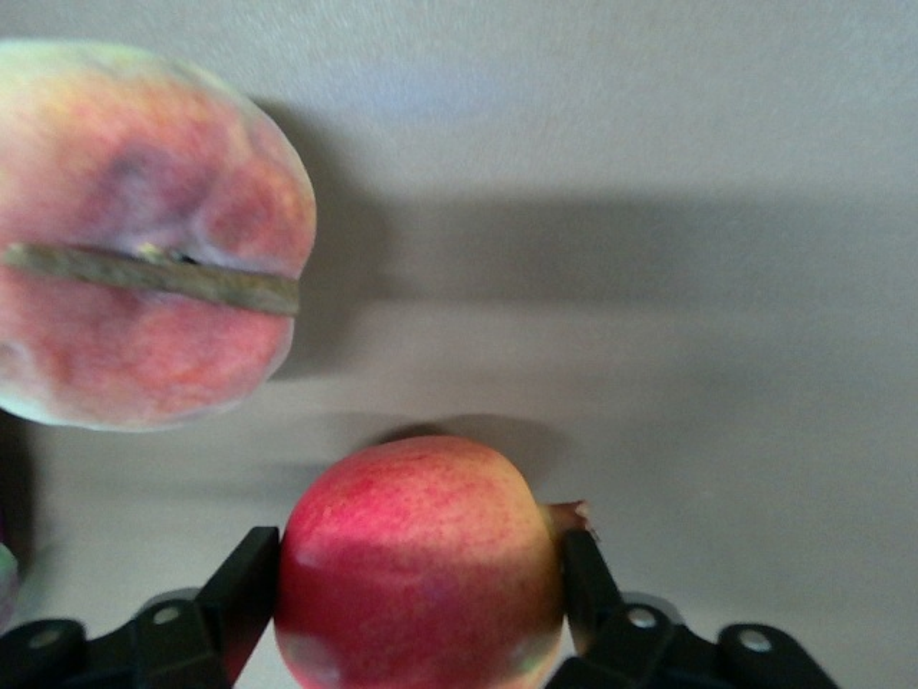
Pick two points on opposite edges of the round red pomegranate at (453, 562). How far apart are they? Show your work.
Actual size ≈ 7.0 cm
Endpoints: (281, 562), (558, 562)
Size in pixels = 558 - 281 = 277 px
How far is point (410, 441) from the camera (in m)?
0.159
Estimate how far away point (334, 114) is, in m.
0.146
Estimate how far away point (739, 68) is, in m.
0.140
